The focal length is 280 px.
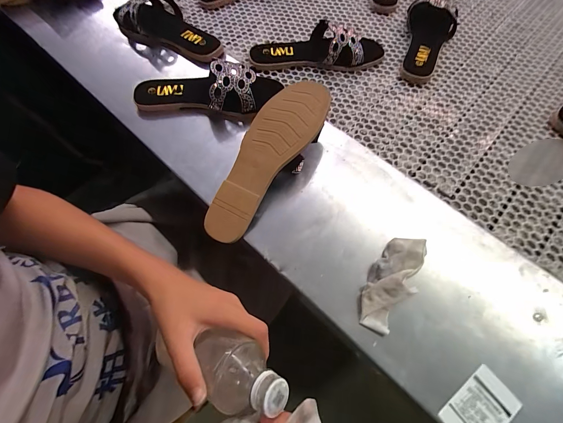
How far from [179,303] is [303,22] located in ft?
2.026

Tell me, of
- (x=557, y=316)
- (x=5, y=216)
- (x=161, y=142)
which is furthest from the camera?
(x=161, y=142)

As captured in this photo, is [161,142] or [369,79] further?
[369,79]

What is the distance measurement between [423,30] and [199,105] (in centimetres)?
47.6

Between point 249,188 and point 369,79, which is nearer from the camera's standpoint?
point 249,188

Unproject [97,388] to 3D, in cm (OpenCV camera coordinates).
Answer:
(-20.9, 20.0, 32.2)

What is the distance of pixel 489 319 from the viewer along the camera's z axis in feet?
1.141

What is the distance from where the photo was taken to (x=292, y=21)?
60.5 cm

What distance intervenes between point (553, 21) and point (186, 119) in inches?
30.64

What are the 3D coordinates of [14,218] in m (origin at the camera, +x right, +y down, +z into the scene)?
(-0.291, 0.007, 0.301)

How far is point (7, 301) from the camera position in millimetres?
214

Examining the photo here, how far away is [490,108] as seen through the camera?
49.3 centimetres

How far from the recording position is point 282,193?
16.48 inches

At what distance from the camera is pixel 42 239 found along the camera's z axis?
311mm

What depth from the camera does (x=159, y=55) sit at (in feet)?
1.764

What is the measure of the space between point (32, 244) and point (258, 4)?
651 mm

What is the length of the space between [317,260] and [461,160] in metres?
0.298

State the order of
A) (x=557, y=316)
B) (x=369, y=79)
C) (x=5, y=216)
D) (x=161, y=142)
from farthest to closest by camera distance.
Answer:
(x=369, y=79) → (x=161, y=142) → (x=557, y=316) → (x=5, y=216)

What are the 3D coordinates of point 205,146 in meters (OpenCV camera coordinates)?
(-0.125, -0.108, 0.455)

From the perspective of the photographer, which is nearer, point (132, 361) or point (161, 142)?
point (132, 361)

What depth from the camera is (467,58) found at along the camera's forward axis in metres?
0.545

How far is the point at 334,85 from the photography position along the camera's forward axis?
52.8 cm

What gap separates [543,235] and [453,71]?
335mm
